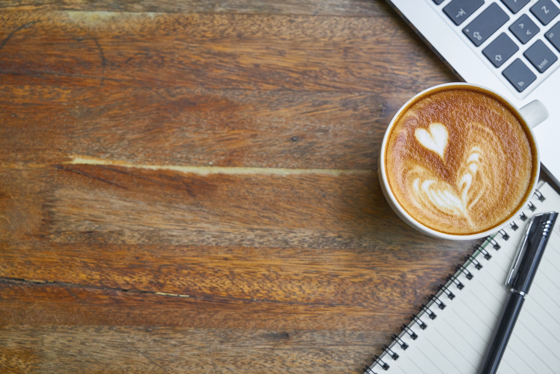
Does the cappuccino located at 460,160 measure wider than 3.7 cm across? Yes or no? yes
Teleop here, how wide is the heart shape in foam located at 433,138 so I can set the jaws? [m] 0.019 m
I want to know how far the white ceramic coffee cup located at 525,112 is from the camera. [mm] 271 mm
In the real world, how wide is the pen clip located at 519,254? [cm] 0.5 cm
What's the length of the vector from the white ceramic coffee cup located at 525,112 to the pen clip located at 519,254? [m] 0.086 m
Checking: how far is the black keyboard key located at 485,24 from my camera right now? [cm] 28.5 cm
